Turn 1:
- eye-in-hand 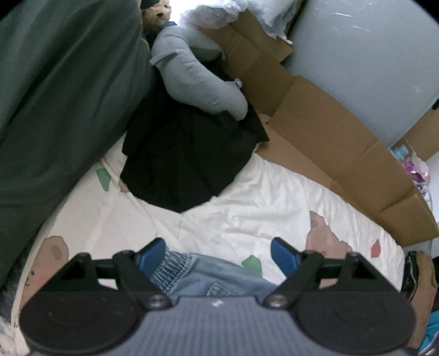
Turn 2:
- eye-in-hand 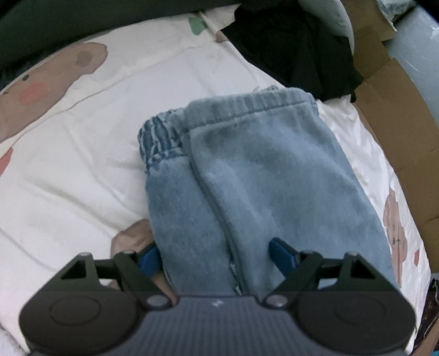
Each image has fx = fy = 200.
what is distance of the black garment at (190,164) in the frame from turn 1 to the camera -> It's 39 cm away.
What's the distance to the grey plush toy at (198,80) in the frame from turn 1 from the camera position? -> 34 cm from the camera.
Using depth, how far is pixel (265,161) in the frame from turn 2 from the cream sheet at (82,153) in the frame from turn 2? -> Around 15 cm.
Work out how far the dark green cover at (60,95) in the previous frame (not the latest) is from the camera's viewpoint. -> Approximately 21 cm.
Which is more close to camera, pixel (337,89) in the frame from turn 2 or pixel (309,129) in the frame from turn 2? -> That would be pixel (309,129) in the frame from turn 2.
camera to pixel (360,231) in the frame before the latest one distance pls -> It's roughly 51 cm from the lens.
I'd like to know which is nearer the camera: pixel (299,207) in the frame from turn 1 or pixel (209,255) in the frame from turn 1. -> pixel (209,255) in the frame from turn 1
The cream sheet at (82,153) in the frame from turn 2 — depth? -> Around 14 cm.
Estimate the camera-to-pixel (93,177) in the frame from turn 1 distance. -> 37 cm or so.
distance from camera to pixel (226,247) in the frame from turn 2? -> 12 cm from the camera.
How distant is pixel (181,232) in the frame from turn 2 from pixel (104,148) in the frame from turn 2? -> approx 10 cm
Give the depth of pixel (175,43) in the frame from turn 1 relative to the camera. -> Close to 31 cm.
